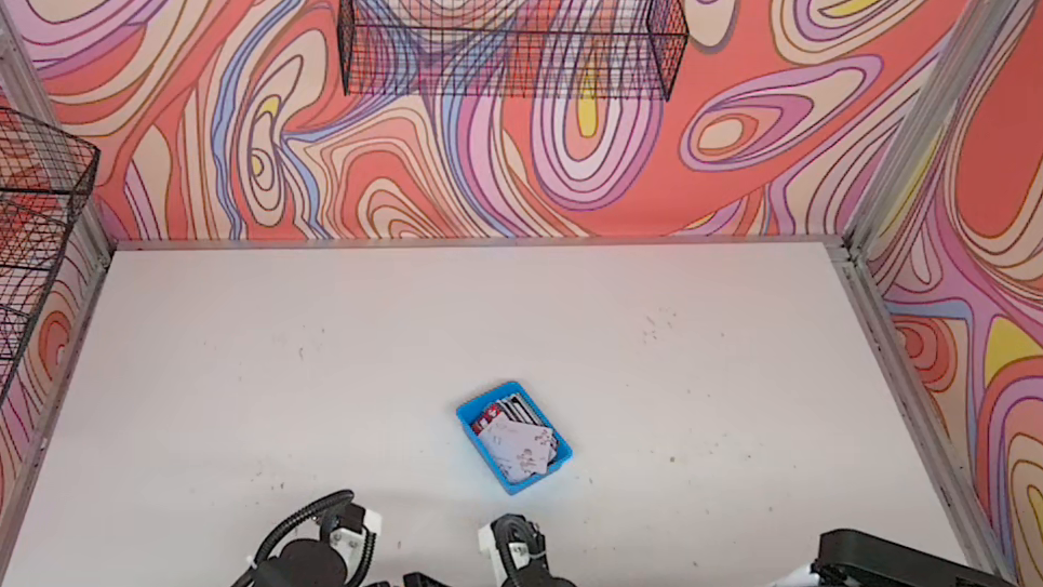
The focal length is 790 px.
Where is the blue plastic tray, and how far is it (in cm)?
(468, 414), 100.8 cm
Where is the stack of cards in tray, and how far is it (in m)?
(511, 414), 0.993 m
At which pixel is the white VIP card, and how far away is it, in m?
(524, 450), 0.955 m
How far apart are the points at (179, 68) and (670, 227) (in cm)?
76.9
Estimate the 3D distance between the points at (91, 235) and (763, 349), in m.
1.018
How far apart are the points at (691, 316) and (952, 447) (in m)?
0.381
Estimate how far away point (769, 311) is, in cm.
116.5
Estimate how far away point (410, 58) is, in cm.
105.2
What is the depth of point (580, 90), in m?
1.102
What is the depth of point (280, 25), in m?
1.007
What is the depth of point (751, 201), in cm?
124.9
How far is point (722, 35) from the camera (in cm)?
103.9
